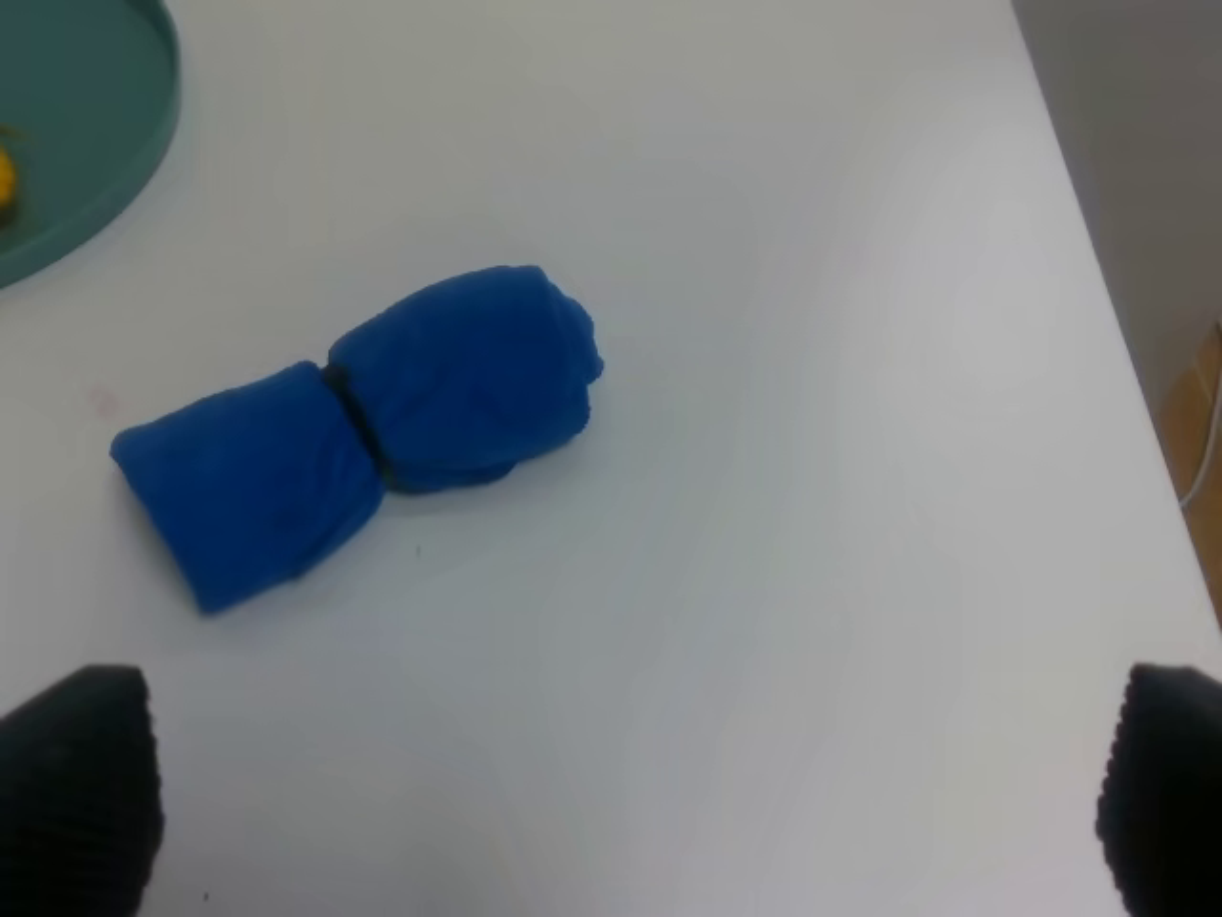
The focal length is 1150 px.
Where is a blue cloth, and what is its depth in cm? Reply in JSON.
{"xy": [256, 478], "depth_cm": 36.0}
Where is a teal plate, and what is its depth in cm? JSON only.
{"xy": [86, 65], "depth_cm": 52.5}
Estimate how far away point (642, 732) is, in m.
0.370
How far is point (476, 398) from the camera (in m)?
0.380
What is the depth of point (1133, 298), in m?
1.047
